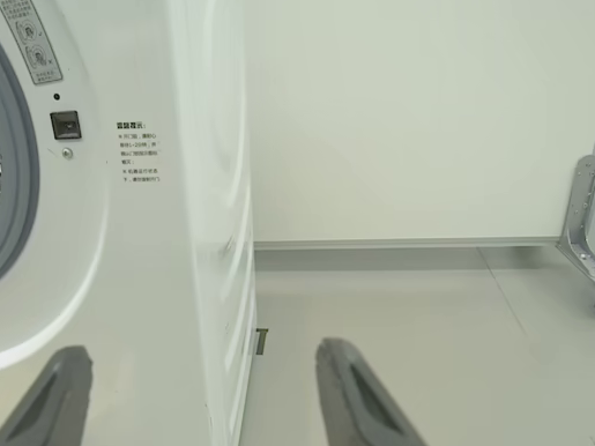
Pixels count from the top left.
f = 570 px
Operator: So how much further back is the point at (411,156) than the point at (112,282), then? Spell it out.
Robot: Six hundred seventeen millimetres.
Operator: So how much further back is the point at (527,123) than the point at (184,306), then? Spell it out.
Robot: Five hundred ninety millimetres.
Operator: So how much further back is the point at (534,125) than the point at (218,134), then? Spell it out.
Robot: Five hundred two millimetres.
